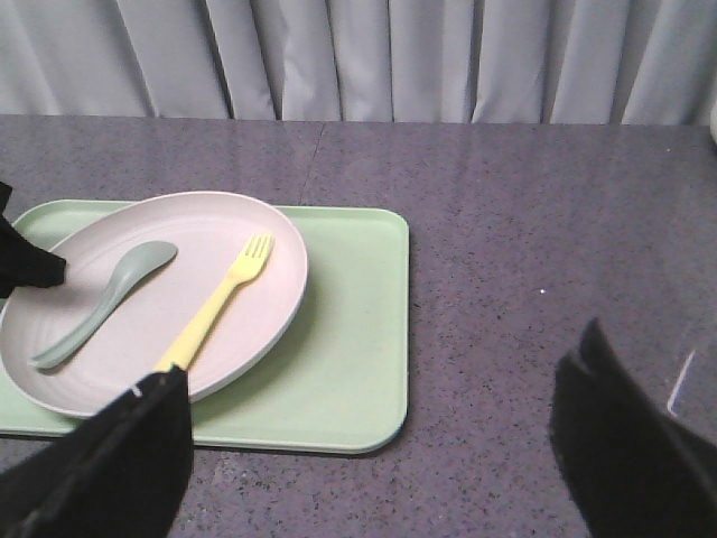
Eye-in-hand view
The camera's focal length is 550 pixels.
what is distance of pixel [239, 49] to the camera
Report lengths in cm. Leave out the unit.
69.7
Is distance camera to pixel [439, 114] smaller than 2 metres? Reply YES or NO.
YES
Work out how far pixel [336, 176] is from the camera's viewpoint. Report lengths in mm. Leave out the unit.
617
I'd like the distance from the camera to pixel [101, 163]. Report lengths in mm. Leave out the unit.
647
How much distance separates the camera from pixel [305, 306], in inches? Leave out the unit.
17.5
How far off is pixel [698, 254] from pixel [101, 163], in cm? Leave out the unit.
62.8
